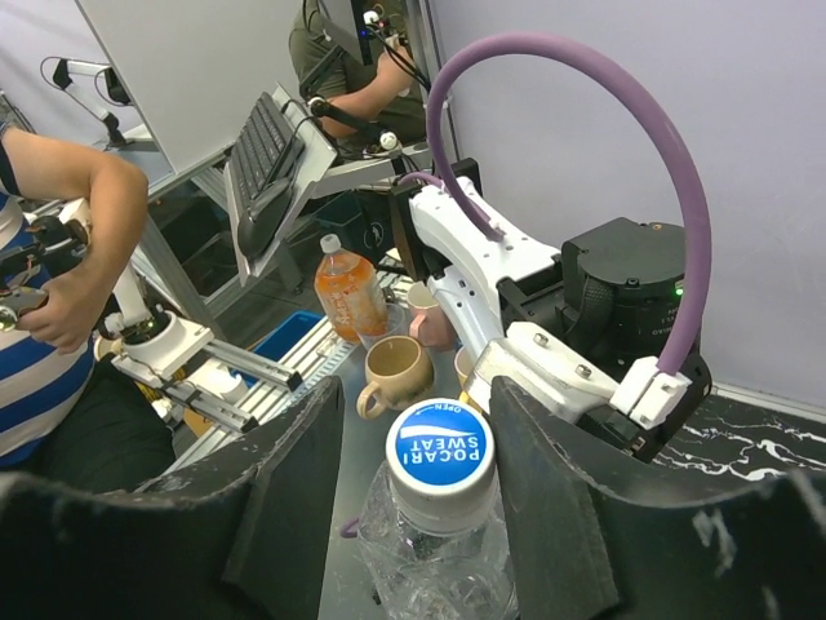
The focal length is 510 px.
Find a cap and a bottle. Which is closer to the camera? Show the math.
Cap: at (440, 442), depth ~ 13.3 cm
Bottle: at (349, 289), depth ~ 84.2 cm
Compare the depths: 13.3 < 84.2
Answer: cap
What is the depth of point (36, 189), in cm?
77.1
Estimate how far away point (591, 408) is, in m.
0.172
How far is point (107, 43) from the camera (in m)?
1.768
